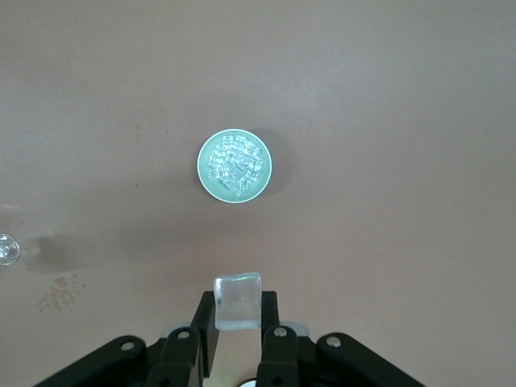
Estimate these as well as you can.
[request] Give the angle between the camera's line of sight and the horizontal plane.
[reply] 78 deg
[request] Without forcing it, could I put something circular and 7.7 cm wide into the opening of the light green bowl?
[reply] yes
